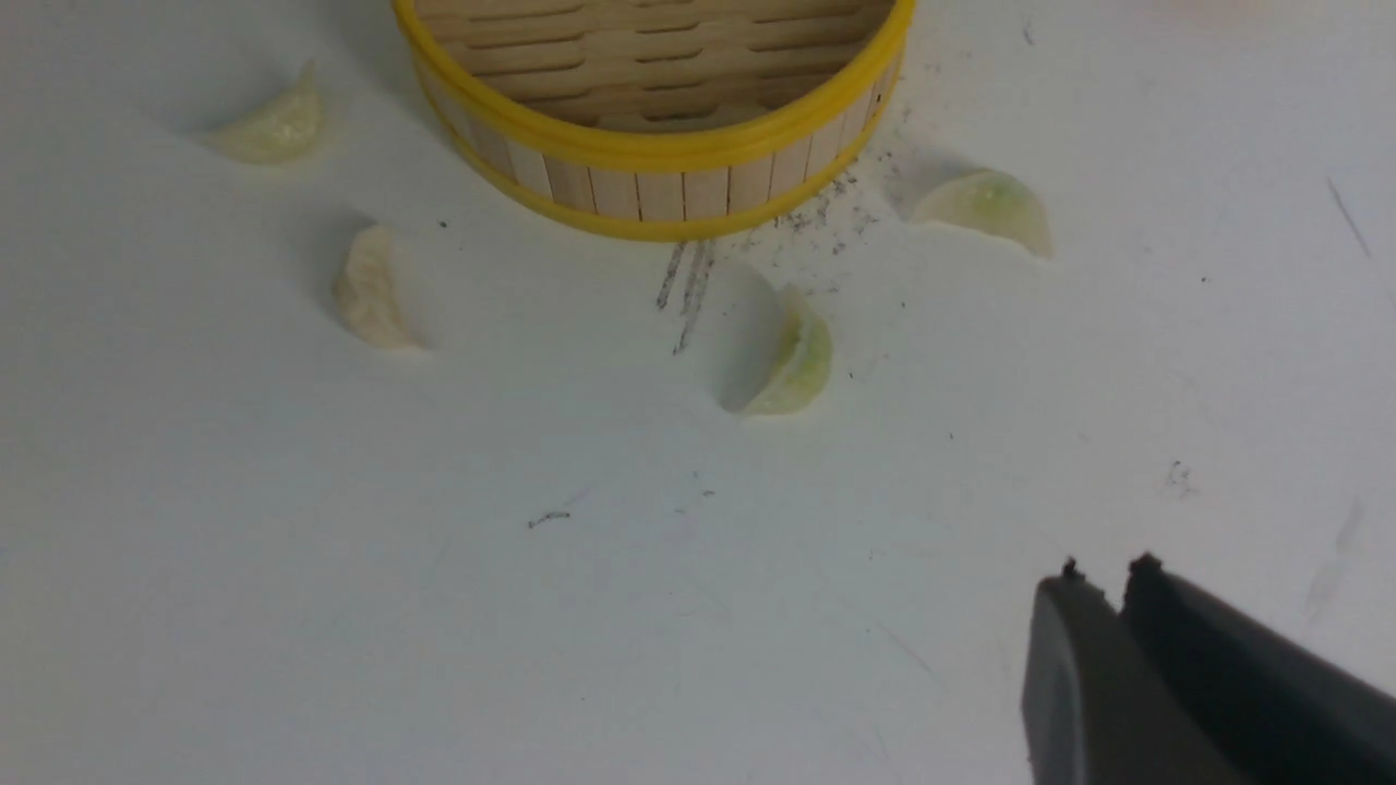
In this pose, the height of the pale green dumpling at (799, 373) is 1.0 inches.
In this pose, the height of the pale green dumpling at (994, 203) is 1.1 inches.
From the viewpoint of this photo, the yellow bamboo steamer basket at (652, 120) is 16.6 inches away.
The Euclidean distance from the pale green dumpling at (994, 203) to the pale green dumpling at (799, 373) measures 4.6 inches.
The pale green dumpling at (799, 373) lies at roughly 15.4 inches from the camera.
